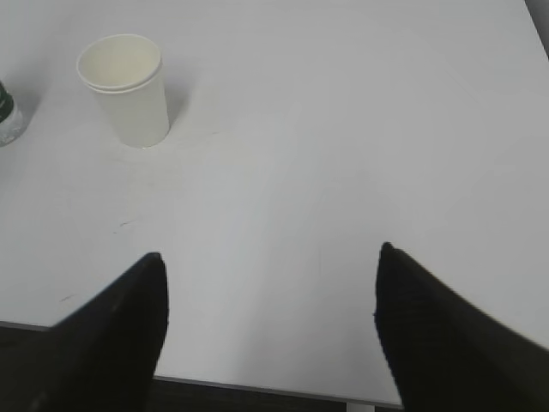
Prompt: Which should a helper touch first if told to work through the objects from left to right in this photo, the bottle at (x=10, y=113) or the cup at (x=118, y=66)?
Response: The bottle.

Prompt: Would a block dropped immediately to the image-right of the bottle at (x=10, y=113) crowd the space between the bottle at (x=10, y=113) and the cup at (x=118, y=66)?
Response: Yes.

